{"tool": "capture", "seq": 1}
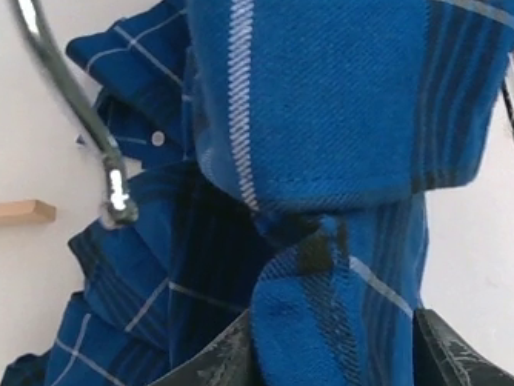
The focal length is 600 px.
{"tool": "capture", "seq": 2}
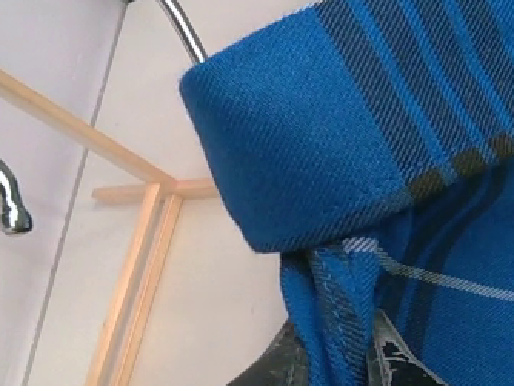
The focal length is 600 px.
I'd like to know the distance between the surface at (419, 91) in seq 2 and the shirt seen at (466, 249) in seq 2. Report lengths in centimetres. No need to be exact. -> approx. 6 centimeters
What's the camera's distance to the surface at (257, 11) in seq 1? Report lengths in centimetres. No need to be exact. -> approx. 11 centimeters
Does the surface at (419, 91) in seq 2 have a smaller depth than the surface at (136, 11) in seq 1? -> yes
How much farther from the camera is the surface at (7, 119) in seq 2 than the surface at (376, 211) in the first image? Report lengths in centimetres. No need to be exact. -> 70 centimeters
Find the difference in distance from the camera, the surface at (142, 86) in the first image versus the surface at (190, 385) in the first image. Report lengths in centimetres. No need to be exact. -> approx. 40 centimeters
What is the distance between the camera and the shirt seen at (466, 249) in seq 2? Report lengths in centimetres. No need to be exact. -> approx. 16 centimeters
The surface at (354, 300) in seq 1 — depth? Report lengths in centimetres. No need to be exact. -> approx. 11 centimeters
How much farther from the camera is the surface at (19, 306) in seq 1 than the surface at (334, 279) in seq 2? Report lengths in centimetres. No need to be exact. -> 40 centimeters
